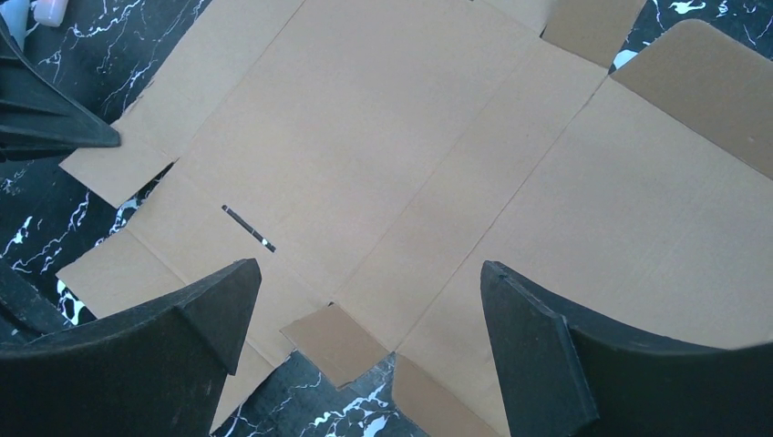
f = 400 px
<question>Operator check: the cardboard @ (422, 145) left or right of TCP?</question>
<answer>right</answer>
<question>Along the approach vector, what's the offset from the TCP to the cardboard @ (422, 145) in centimetres?</question>
<answer>15.9</answer>
